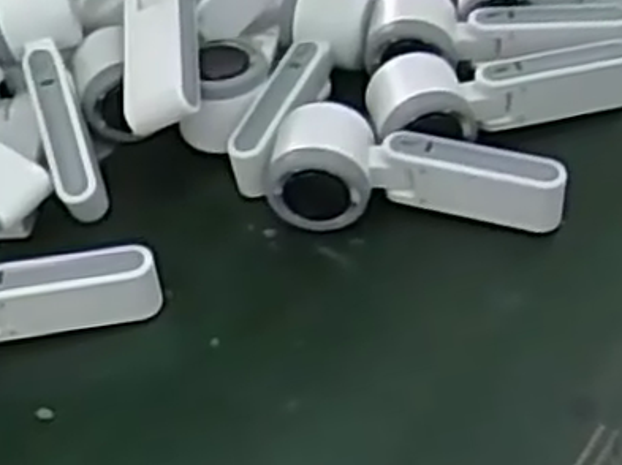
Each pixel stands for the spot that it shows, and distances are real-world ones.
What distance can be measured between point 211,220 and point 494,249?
0.172m

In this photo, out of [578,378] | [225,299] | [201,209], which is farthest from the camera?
[201,209]

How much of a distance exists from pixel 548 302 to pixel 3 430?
0.947 ft

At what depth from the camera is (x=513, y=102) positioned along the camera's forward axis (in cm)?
65.0

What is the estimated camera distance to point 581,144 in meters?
0.652

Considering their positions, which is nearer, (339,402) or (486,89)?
(339,402)

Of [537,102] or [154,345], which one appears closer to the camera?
[154,345]

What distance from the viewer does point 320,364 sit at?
0.565 metres

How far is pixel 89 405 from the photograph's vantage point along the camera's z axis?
1.879 ft

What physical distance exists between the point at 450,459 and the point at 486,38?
0.923ft

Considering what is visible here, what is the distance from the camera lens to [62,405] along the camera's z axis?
0.576m

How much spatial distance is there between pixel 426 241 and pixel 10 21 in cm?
28.2

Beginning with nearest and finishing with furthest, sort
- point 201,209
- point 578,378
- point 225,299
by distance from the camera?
point 578,378 < point 225,299 < point 201,209

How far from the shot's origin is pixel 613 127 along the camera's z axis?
65.4 centimetres

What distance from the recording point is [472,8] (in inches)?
27.17

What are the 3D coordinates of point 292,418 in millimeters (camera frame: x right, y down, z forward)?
(-9, 92, 546)

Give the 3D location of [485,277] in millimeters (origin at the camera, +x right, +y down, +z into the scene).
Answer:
(96, 25, 596)

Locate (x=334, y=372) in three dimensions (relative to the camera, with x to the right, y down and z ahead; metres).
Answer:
(0.012, 0.071, 0.560)

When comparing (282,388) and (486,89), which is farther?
(486,89)

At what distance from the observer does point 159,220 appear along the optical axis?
0.671 m

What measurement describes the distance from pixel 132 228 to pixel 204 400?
5.90 inches

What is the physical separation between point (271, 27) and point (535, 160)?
205 mm

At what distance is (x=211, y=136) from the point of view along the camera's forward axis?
65.9cm
